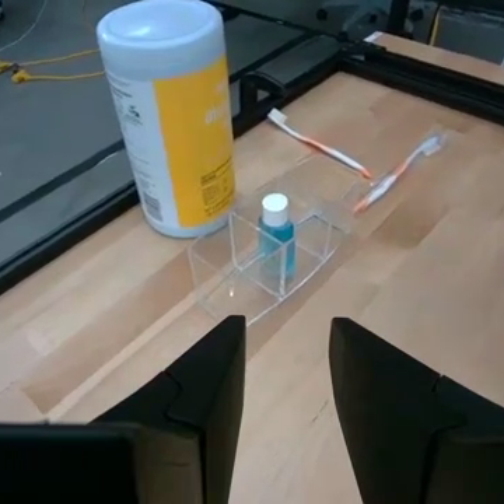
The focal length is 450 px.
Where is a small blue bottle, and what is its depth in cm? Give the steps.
Pixel: (277, 230)
Opposite edges: (277, 193), (277, 282)
Apparent size = 282 - 193 = 89 px
Real size ≈ 8.7 cm
Distance from the camera = focal length * real size / apparent size = 450 * 8.7 / 89 = 44.0 cm
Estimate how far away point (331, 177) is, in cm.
56.8
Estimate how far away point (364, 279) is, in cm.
45.8
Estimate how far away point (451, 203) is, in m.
0.528
